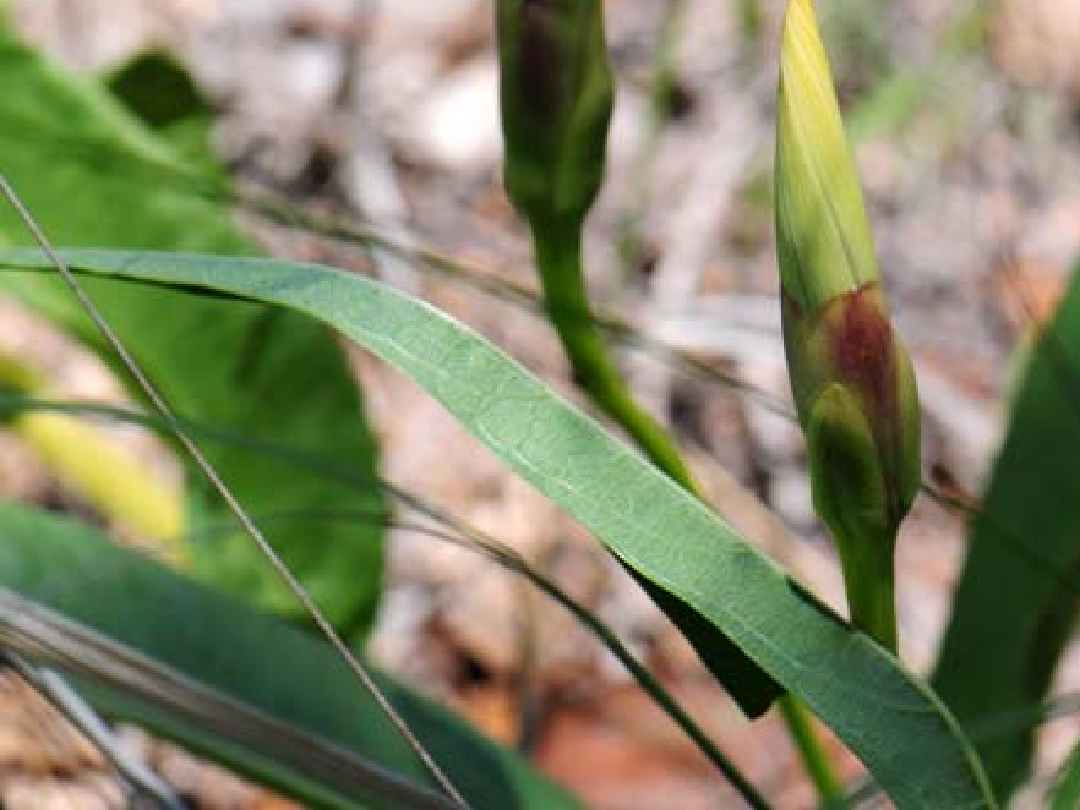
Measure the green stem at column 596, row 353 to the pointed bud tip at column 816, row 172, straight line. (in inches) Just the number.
1.8
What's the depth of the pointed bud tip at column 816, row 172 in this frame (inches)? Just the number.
9.0
